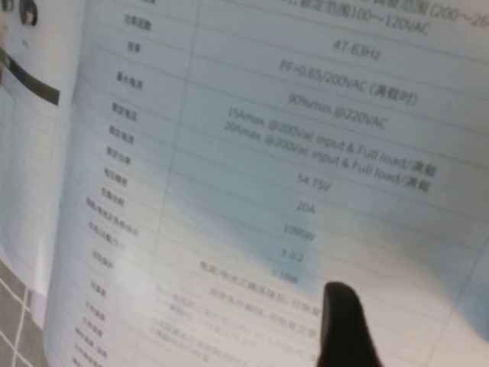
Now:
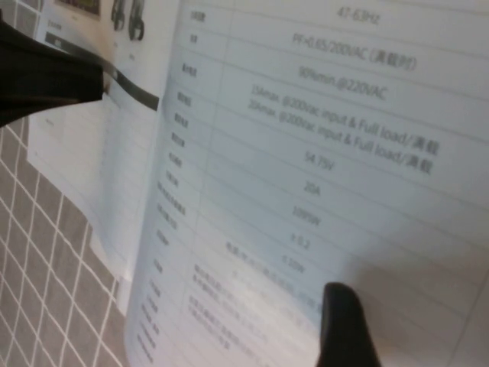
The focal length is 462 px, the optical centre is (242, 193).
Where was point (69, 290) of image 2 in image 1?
out of view
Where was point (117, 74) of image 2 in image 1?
[9, 62]
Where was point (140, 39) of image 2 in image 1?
[33, 24]
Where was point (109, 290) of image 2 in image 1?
[21, 298]
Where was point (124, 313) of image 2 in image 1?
[41, 326]
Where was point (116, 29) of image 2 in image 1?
[5, 9]
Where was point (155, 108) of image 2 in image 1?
[56, 103]
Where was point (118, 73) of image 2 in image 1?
[11, 61]
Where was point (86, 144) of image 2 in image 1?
out of view
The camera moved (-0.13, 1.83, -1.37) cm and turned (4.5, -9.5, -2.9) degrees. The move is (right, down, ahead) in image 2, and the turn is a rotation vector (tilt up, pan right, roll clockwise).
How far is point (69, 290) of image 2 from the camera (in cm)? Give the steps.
In image 1: out of view, so can't triangulate
Estimated depth ≈ 38.1 cm
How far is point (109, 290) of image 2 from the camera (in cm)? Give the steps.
In image 1: (21, 298)
Lens distortion: small
With the camera's turn undone = (21, 298) rotated by (-4.5, 9.5, 2.9) degrees = (100, 320)
Shift in y = 320 - 290 = 30 px
Pixels from centre = 320 - 193 = 127 px
Depth = (focal length × move down - pixels from centre × move ahead) / shift = (462 × 1.83 - 127 × (-1.37)) / 30 = (845.46 - (-173.99)) / 30 = 1019.45 / 30 = 34.0 cm
